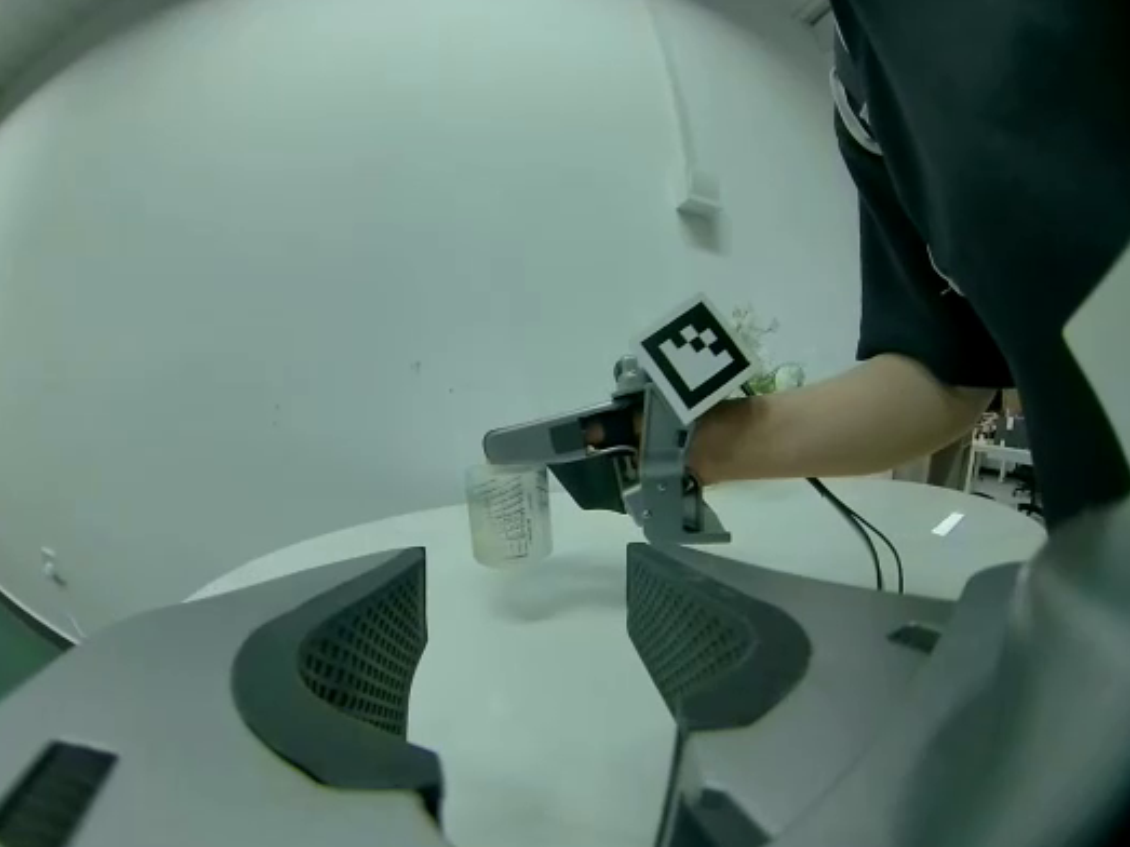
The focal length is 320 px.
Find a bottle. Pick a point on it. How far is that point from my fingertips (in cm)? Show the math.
Where the fingertips would meet: at (550, 541), depth ≈ 11.0 cm
Bottle: at (508, 517), depth ≈ 22.6 cm
Forward = object depth - fingertip depth = 22.6 - 11.0 = 11.6 cm
Right of the fingertips ≈ -2.2 cm
Down from the fingertips ≈ 3.7 cm
Total distance = sqrt(forward^2 + right^2 + down^2) = sqrt(11.6^2 + (-2.2)^2 + 3.7^2) = 12.4 cm
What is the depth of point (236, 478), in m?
0.45
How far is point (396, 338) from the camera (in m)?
0.50
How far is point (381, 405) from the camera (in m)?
0.50
